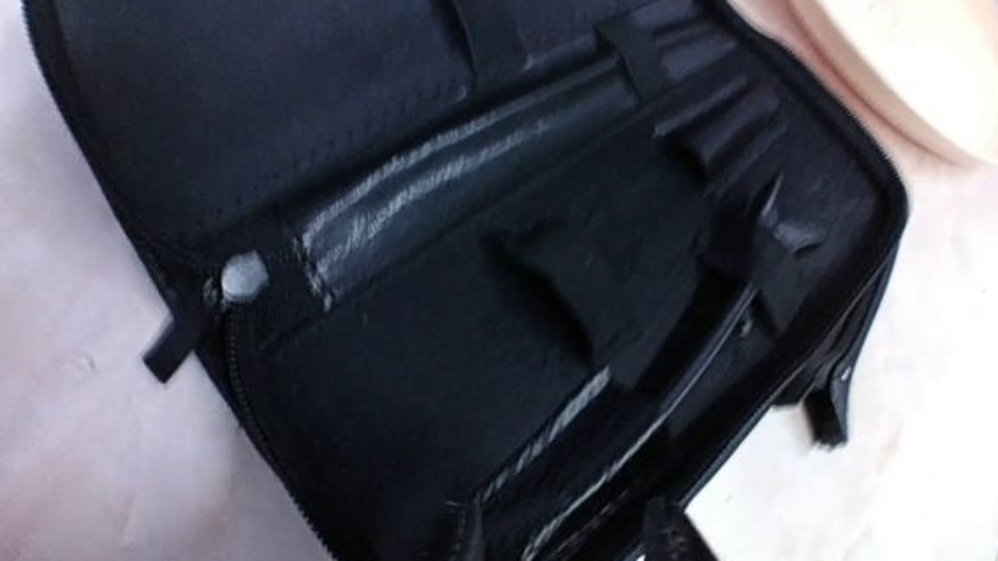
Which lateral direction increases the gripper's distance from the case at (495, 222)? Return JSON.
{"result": "right"}
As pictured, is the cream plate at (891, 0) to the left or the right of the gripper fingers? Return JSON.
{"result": "right"}
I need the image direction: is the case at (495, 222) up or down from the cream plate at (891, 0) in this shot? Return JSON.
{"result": "down"}
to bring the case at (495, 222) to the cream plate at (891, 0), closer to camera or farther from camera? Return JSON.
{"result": "farther"}
